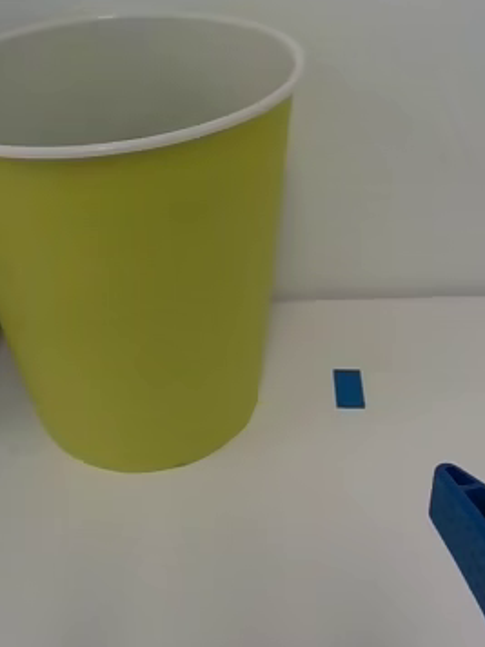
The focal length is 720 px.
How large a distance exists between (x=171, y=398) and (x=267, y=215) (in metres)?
0.118

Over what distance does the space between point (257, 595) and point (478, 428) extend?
18.7 cm

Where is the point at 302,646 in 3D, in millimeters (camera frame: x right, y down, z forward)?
(29, 158, 362)

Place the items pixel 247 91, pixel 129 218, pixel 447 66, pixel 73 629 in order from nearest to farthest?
pixel 129 218 < pixel 73 629 < pixel 247 91 < pixel 447 66

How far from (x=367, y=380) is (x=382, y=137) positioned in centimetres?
16.9

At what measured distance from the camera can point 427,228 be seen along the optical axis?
54.9 centimetres

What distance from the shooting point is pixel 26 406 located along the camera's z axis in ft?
1.624

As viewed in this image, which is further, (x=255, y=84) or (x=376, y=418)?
(x=376, y=418)

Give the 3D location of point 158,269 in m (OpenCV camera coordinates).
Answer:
(-0.040, -0.026, 0.342)

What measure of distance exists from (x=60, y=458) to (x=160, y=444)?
0.074 metres

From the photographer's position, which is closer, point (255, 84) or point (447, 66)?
point (255, 84)

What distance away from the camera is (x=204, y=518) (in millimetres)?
421

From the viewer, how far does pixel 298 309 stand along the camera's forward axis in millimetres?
578

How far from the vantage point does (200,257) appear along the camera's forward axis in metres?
0.347

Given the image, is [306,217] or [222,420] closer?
[222,420]

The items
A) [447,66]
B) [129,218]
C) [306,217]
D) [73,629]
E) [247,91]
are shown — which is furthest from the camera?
[306,217]

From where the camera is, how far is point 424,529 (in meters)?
0.416

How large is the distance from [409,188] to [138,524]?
11.82 inches

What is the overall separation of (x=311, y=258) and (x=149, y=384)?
0.711 ft

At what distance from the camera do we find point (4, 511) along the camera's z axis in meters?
0.423

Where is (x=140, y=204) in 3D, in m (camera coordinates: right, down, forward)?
(-0.045, -0.053, 0.311)

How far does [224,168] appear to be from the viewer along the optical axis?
0.317 meters

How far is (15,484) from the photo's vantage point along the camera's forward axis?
1.444ft
